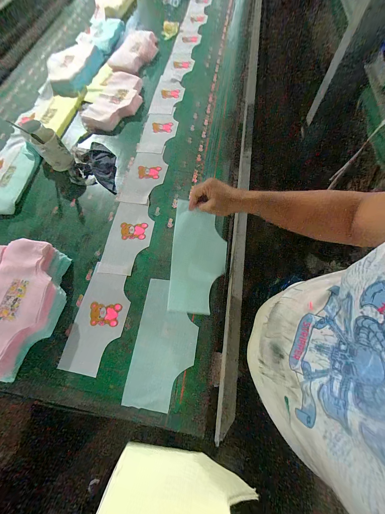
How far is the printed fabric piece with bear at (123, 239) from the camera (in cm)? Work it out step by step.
Edges: (140, 204), (117, 274)
Real span ≈ 23.0 cm
Span in the image = √((140 - 117)² + (274 - 204)²) = 74 px
Focal length ≈ 190 px
Depth = focal length · real span / span in the image = 190 · 23.0 / 74 = 59.1 cm
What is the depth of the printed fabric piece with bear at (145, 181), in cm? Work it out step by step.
Edges: (157, 154), (133, 203)
Real span ≈ 19.8 cm
Span in the image = √((157 - 133)² + (203 - 154)²) = 55 px
Depth = focal length · real span / span in the image = 190 · 19.8 / 55 = 68.4 cm
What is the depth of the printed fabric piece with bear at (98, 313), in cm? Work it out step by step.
Edges: (117, 274), (80, 374)
Real span ≈ 28.4 cm
Span in the image = √((117 - 80)² + (374 - 274)²) = 107 px
Depth = focal length · real span / span in the image = 190 · 28.4 / 107 = 50.4 cm
